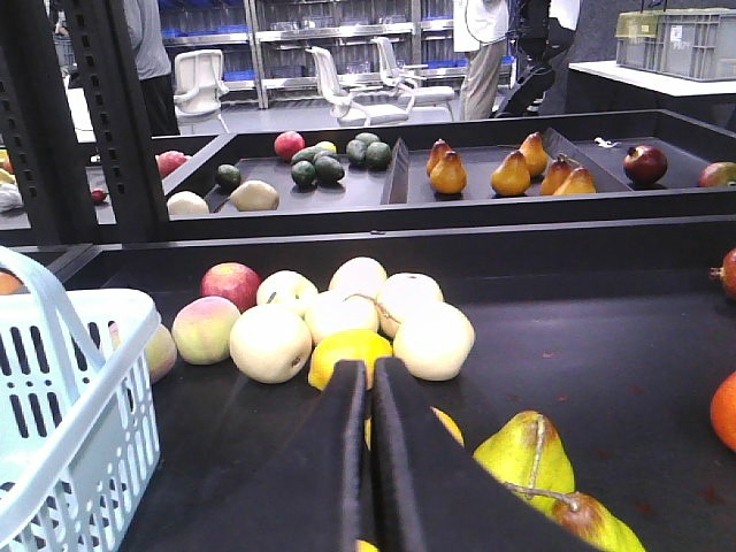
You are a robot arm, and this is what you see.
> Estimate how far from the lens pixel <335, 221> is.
Approx. 90.8 centimeters.
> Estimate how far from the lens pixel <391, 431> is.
Approx. 8.8 centimeters.
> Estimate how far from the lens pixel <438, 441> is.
Approx. 8.5 centimeters.
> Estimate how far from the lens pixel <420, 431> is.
Approx. 8.7 centimeters.
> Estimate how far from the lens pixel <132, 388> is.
Approx. 43.3 centimeters.
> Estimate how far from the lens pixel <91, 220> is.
Approx. 91.2 centimeters.
